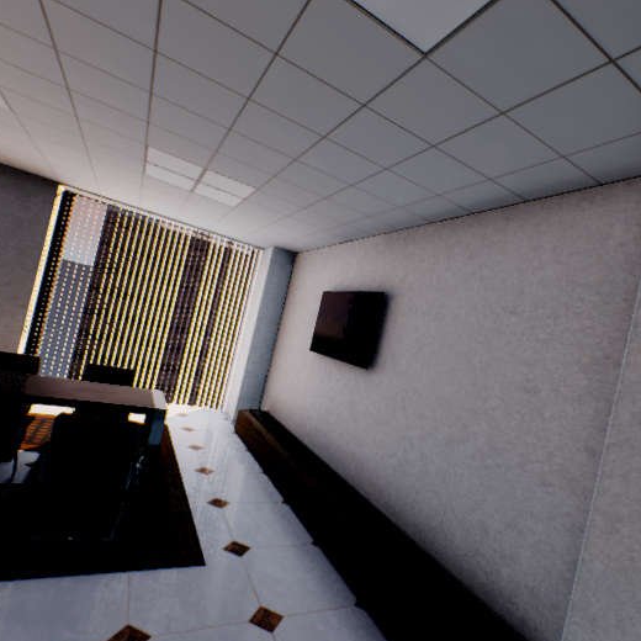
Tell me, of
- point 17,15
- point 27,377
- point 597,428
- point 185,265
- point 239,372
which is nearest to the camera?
point 597,428

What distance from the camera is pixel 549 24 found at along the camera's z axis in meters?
1.37

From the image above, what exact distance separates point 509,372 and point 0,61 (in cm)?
387

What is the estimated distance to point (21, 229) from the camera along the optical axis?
5689 mm

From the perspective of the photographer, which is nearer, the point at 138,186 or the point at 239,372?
the point at 138,186

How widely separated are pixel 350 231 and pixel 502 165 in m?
2.36

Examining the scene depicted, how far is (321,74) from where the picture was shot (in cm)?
199

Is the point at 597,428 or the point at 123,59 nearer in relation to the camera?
the point at 597,428

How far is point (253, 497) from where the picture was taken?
13.1ft

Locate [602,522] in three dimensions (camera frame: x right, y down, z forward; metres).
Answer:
(1.17, 0.84, 1.53)

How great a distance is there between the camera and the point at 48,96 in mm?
3085

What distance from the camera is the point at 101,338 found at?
186ft

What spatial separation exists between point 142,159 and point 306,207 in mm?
1609

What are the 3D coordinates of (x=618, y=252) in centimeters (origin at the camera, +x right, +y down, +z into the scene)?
(166, -38, 210)

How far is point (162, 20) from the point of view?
1920 mm

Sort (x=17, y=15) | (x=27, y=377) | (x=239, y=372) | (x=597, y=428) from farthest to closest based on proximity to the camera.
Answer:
(x=239, y=372) > (x=27, y=377) > (x=17, y=15) > (x=597, y=428)

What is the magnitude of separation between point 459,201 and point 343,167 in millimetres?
930

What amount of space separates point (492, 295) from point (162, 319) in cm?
6185

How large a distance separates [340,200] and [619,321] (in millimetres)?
2436

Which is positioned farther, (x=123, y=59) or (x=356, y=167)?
(x=356, y=167)

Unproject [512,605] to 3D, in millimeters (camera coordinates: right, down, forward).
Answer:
(1115, 1659, 2165)

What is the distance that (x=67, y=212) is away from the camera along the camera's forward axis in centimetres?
626

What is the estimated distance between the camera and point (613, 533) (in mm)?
1488
